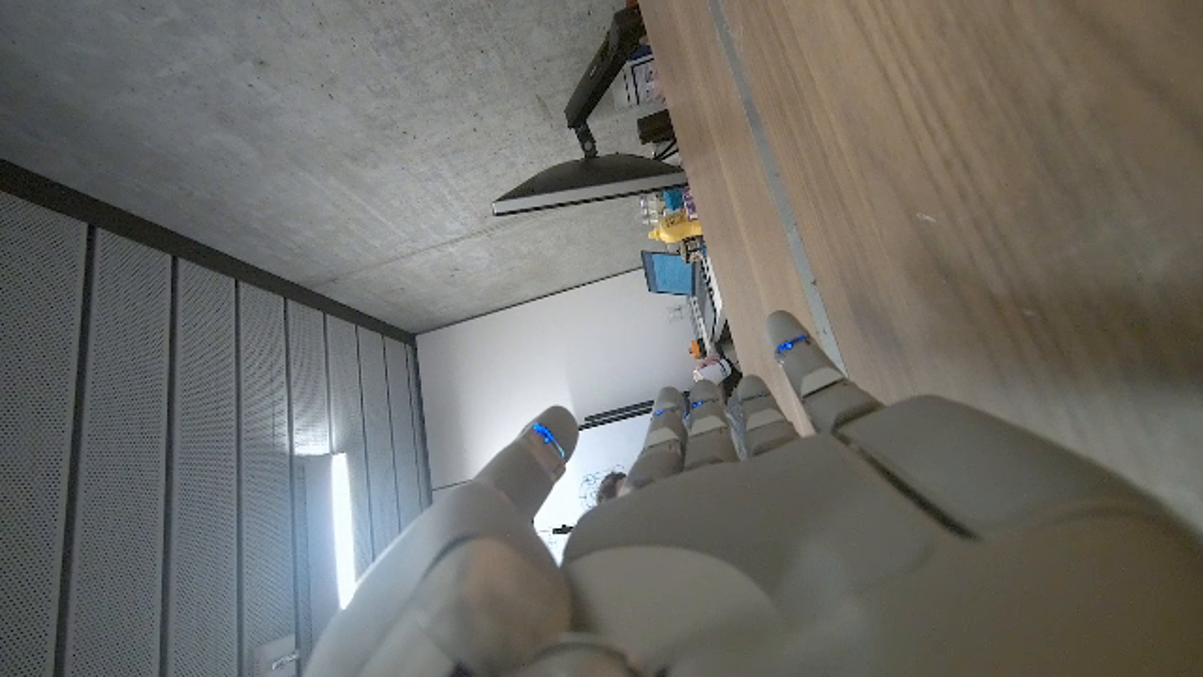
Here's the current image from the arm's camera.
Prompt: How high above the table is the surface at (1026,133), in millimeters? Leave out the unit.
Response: 0

